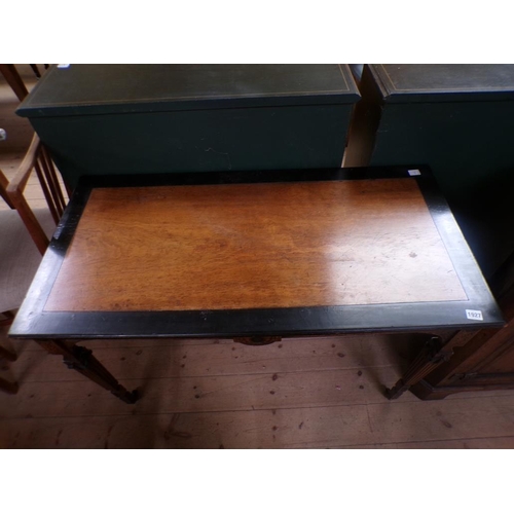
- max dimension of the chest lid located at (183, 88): 0.94 m
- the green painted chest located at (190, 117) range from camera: 1.24 m
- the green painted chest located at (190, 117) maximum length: 0.97 m
